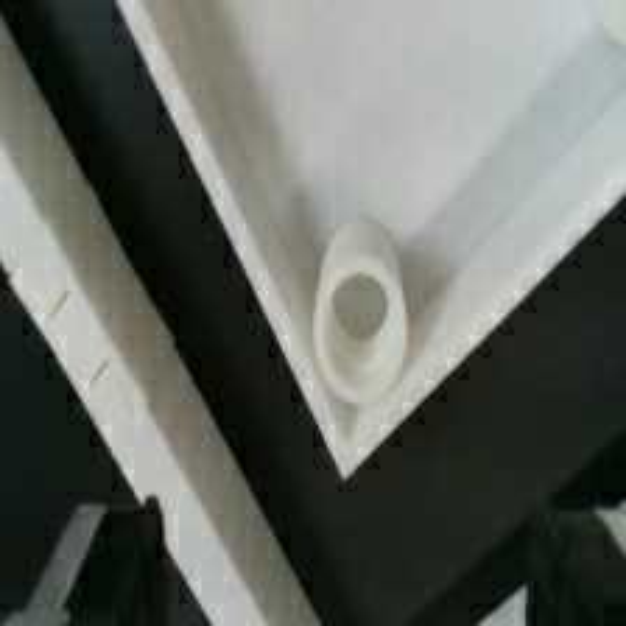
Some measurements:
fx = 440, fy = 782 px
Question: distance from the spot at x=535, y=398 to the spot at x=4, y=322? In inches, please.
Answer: ~8.9 inches.

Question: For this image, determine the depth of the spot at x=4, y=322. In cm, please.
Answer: ~19.3 centimeters.

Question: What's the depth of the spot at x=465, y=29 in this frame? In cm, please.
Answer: ~15.7 centimeters.

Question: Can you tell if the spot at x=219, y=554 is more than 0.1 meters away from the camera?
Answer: Yes.

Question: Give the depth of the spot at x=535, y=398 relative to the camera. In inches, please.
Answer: ~7.2 inches.

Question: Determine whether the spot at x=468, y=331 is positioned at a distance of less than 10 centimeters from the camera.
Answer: No.

